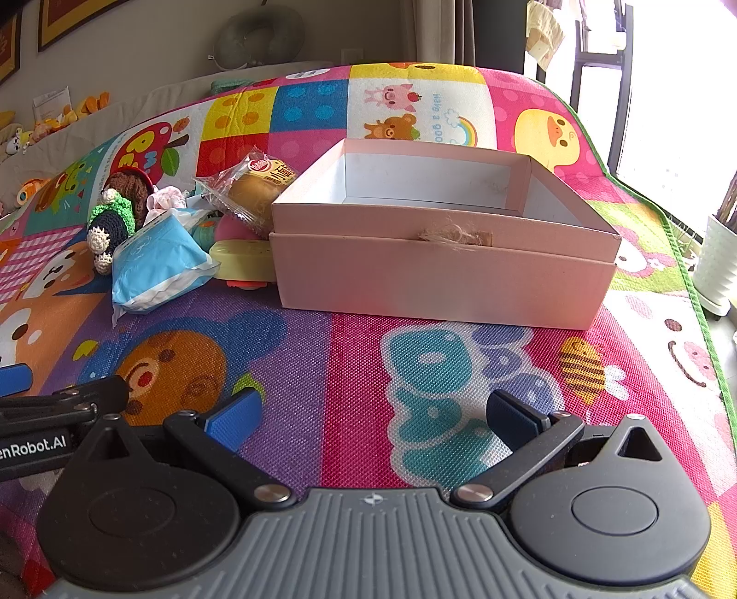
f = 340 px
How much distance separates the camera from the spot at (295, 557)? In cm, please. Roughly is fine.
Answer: about 4 centimeters
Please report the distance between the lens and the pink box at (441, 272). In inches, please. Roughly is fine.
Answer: about 7 inches
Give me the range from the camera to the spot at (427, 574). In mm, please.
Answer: about 37 millimeters
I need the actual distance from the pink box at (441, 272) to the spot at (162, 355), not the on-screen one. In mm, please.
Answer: about 162 millimeters
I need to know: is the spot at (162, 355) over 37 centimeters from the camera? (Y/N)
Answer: N
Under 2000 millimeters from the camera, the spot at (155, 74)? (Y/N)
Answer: Y
